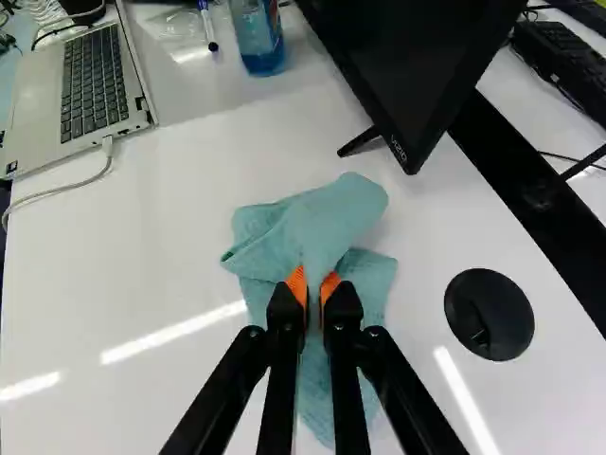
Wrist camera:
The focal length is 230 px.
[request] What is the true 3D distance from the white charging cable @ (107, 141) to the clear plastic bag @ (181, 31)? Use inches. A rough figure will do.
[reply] 11 in
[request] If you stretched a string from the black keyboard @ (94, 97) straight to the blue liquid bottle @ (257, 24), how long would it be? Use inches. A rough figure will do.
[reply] 11 in
